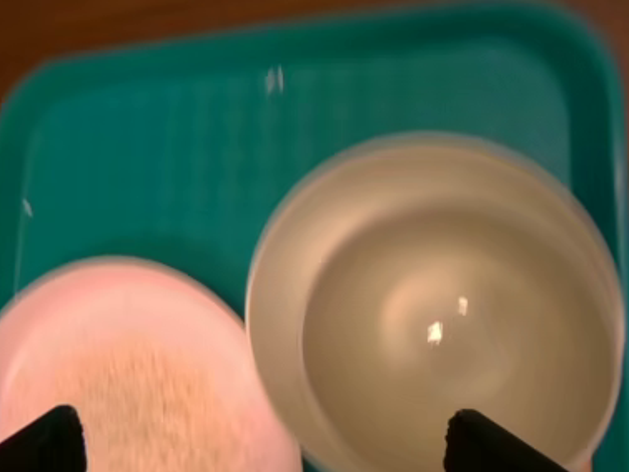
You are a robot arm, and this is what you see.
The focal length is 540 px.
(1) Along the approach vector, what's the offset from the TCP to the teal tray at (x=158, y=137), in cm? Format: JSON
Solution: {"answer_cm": 20.1}
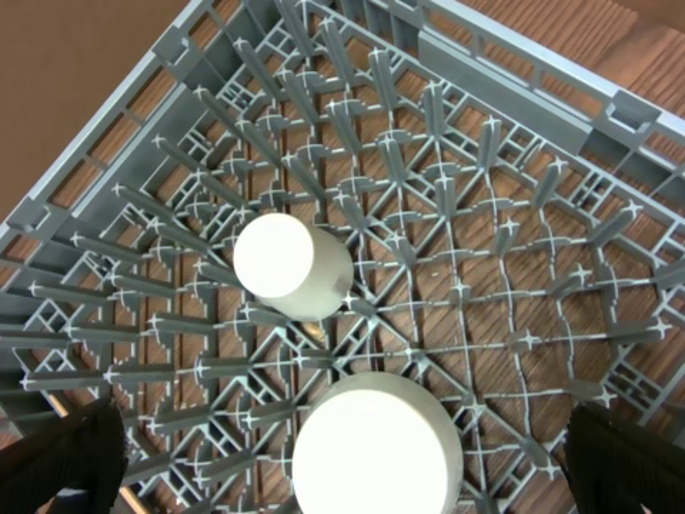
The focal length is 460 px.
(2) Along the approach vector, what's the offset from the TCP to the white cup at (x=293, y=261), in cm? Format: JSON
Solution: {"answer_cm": 20.2}
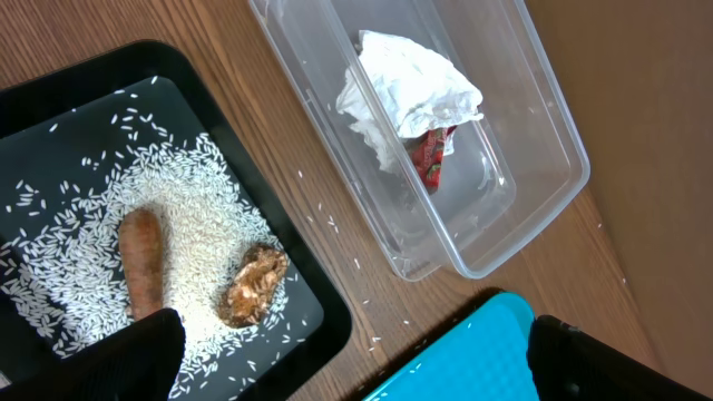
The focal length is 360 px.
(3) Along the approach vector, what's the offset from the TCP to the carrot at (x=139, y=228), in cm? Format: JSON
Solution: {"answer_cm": 14.1}
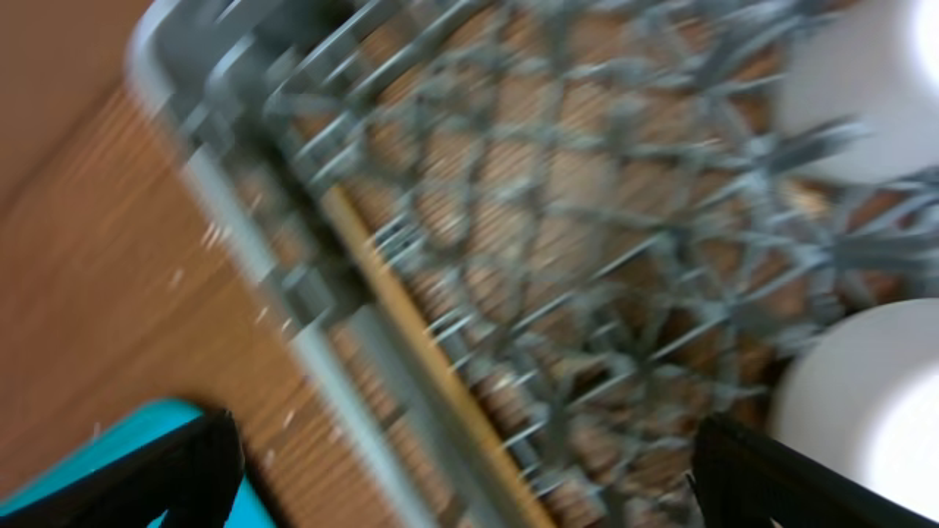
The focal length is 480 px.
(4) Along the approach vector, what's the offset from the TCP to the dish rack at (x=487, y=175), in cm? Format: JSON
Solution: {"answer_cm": 20.6}
